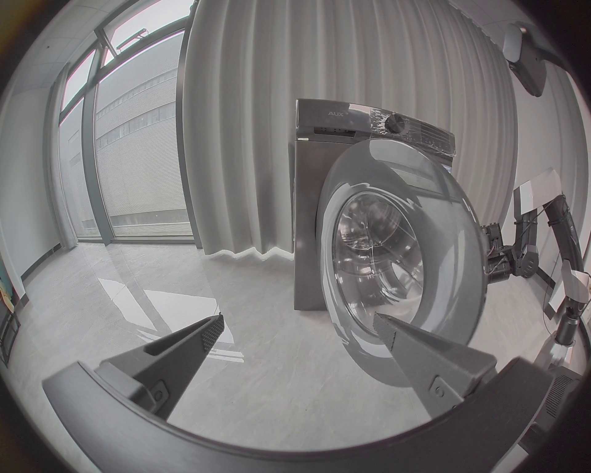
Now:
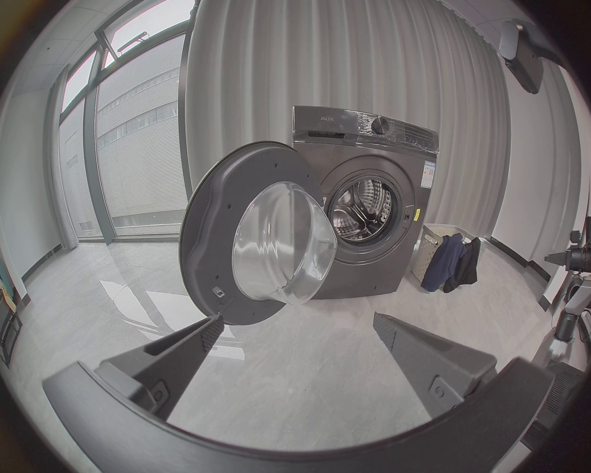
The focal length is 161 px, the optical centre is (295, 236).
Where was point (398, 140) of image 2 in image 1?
[414, 141]
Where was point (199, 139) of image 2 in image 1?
[196, 137]
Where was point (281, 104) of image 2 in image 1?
[283, 100]
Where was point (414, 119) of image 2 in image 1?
[423, 120]
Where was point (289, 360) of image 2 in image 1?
[289, 378]
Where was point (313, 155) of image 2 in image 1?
[319, 155]
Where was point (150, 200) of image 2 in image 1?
[148, 200]
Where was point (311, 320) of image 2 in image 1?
[314, 333]
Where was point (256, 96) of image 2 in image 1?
[257, 92]
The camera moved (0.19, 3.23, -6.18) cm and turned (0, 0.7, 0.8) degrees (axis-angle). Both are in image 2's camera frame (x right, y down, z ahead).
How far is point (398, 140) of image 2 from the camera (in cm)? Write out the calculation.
Match in image 1: (414, 141)
Lens distortion: too large to triangulate
Depth by eye: about 44.8 cm
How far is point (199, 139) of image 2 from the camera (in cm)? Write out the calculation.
Match in image 1: (196, 137)
Lens distortion: too large to triangulate
Depth by eye: about 83.4 cm
